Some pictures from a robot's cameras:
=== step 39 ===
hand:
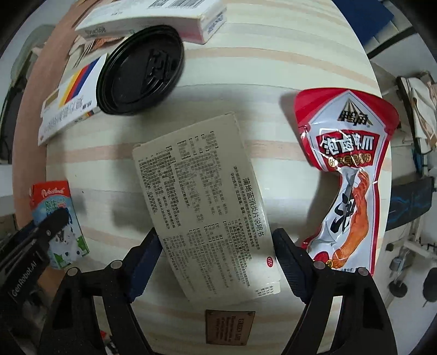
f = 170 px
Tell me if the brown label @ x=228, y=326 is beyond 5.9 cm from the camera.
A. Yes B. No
A.
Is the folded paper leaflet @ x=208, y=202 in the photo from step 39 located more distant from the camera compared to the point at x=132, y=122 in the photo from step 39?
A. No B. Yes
A.
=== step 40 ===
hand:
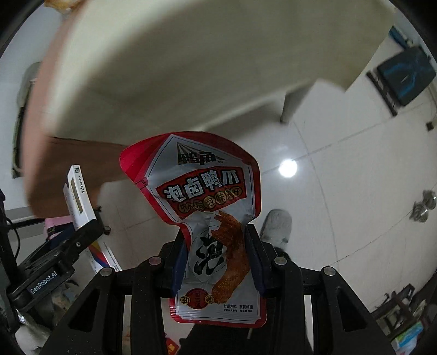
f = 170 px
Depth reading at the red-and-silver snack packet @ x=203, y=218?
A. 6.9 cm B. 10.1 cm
B.
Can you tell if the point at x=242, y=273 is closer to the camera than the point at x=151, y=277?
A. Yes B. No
B.
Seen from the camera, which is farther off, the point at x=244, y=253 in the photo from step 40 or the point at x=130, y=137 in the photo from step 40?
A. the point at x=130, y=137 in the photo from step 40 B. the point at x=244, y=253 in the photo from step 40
A.
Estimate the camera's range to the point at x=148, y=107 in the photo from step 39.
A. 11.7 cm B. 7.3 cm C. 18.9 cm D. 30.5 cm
A.
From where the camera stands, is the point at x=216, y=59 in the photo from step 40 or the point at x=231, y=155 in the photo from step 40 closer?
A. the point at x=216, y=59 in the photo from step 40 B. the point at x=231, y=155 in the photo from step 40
B.
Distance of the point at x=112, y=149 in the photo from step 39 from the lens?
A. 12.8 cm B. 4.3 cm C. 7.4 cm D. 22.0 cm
A.
